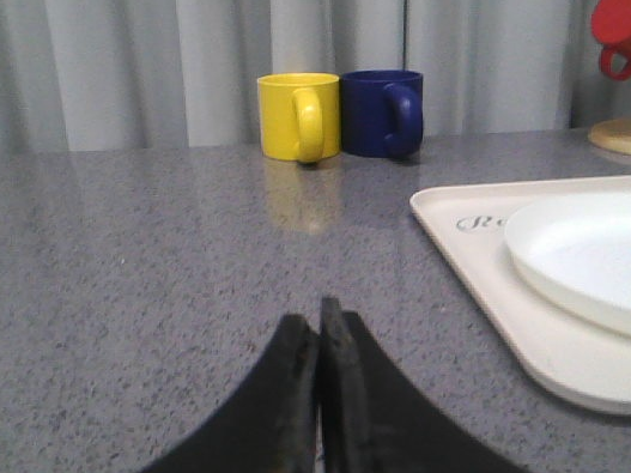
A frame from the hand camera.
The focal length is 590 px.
Question: What's the distance between the point at <64, 24> and the point at <250, 217> in inches? Use a full sentence.
Answer: Measured in 3D, the distance from the point at <64, 24> to the point at <250, 217> is 13.5 in.

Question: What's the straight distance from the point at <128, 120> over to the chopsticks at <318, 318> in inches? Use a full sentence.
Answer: I can't spot any chopsticks.

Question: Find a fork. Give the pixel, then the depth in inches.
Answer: No fork in view, so I can't say.

